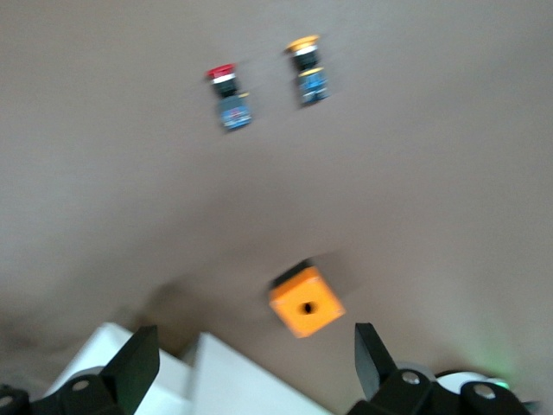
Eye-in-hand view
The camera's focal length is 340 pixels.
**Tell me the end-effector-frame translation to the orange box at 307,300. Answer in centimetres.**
Right: 5.5 cm / down: 10.9 cm / forward: 30.8 cm

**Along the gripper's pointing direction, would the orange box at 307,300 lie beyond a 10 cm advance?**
Yes

